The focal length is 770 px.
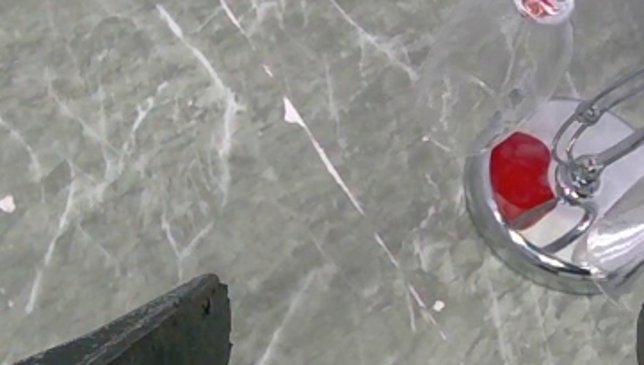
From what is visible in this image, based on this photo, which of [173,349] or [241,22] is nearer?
[173,349]

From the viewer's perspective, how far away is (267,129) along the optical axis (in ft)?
1.72

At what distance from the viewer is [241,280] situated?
471 mm

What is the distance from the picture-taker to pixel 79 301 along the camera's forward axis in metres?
0.46

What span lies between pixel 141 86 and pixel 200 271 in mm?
137

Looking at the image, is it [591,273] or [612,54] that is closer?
[591,273]

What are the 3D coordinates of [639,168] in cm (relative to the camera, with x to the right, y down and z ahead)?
(21.8, -1.0, 50.1)

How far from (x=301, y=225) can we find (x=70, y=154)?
146mm

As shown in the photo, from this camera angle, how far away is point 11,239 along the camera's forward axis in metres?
0.47

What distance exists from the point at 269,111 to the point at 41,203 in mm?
149

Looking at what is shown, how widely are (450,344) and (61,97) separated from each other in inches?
11.42

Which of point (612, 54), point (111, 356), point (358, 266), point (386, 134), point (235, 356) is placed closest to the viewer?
point (111, 356)

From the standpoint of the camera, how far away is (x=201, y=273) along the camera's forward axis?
0.47 metres

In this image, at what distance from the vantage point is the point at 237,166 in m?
0.51

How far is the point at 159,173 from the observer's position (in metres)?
0.50

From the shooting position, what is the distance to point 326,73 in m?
0.55

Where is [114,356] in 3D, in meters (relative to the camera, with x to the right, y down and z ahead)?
(-0.027, 0.023, 0.107)

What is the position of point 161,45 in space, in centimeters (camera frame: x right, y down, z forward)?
(-10.5, -9.2, 54.9)

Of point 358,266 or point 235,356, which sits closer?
point 235,356

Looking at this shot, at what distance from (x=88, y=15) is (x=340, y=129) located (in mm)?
186

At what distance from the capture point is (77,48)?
542 mm

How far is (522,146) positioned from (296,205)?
15.3cm

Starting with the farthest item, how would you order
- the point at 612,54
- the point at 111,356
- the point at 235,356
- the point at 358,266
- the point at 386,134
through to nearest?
1. the point at 612,54
2. the point at 386,134
3. the point at 358,266
4. the point at 235,356
5. the point at 111,356
